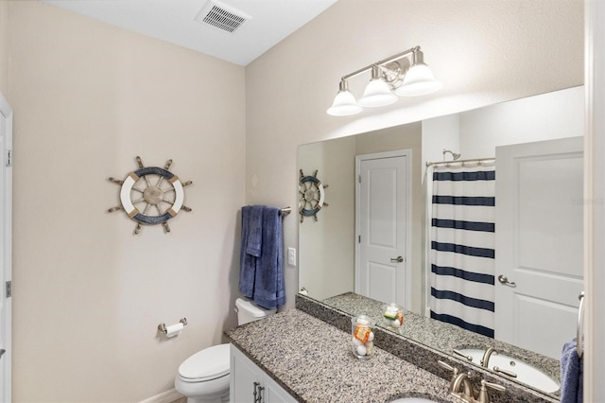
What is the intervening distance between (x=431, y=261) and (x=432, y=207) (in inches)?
9.0

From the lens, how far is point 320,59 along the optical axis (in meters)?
1.70

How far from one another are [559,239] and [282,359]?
1.08 metres

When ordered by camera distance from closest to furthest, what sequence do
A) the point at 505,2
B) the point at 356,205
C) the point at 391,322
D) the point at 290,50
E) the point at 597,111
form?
the point at 597,111
the point at 505,2
the point at 391,322
the point at 356,205
the point at 290,50

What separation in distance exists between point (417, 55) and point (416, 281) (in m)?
0.94

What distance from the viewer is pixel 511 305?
101 centimetres

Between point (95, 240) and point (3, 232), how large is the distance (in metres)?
0.41

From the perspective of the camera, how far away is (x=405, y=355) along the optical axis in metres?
1.22

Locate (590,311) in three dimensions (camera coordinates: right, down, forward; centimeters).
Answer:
(45, 17, 46)

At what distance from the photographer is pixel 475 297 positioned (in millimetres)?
1106

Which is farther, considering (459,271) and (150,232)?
(150,232)

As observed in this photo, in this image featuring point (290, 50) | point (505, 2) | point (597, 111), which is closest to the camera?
point (597, 111)

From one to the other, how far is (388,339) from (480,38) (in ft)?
4.13

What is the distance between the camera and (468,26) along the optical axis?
1.09 meters

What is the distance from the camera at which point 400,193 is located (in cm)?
134

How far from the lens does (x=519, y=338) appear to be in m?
0.99

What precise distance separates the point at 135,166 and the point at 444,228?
6.14 ft

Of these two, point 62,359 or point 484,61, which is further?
point 62,359

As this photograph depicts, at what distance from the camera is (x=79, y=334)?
1754mm

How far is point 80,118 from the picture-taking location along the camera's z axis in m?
1.74

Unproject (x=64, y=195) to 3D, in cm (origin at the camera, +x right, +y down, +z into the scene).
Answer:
(-139, -4, 170)

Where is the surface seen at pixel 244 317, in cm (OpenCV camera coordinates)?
(-42, 85, 212)
